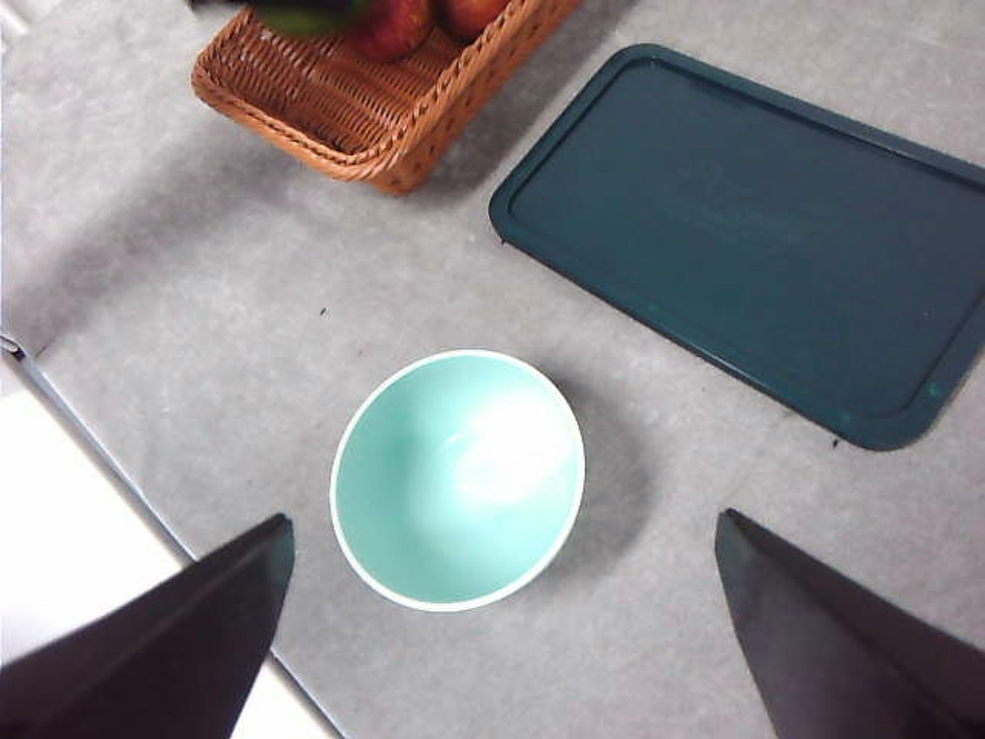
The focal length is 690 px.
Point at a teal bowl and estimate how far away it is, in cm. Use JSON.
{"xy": [459, 465], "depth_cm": 37.4}
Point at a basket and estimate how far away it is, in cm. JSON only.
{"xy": [357, 119], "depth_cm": 48.9}
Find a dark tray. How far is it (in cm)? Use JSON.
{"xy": [802, 245], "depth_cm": 37.2}
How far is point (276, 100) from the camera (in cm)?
49.5
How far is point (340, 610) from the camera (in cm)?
35.9
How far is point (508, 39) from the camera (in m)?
0.416
